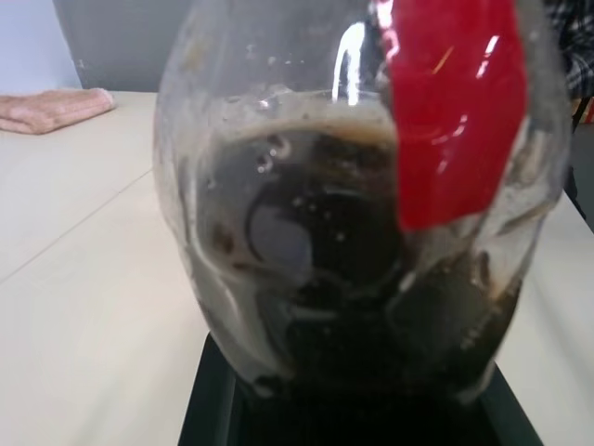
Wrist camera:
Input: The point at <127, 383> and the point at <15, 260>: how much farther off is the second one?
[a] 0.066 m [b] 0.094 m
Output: [b] 0.094 m
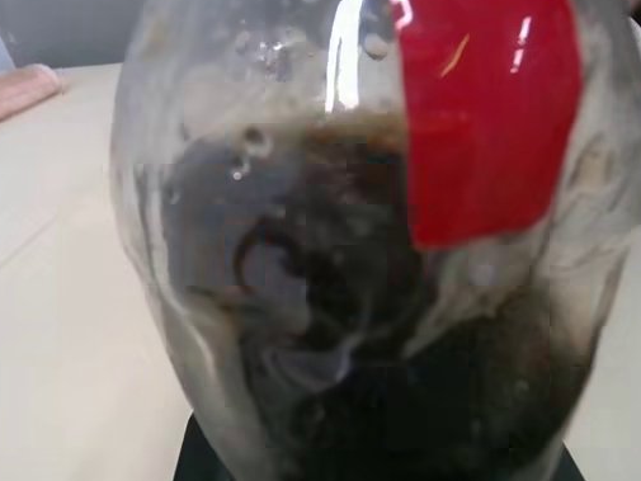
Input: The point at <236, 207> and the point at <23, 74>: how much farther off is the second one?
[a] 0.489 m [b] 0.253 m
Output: [a] 0.489 m
